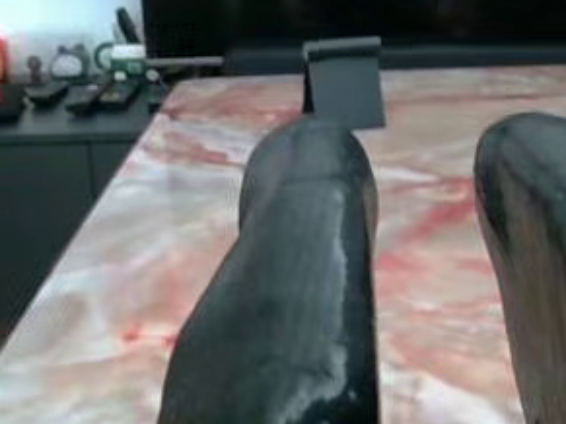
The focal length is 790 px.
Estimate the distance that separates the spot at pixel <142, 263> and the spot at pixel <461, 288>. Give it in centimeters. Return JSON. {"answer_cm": 18.7}
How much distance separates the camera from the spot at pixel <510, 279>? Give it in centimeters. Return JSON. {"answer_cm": 9.3}
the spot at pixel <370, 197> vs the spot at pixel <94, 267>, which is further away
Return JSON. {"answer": "spot at pixel <94, 267>"}
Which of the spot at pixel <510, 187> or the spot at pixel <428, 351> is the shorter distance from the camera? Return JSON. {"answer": "spot at pixel <510, 187>"}
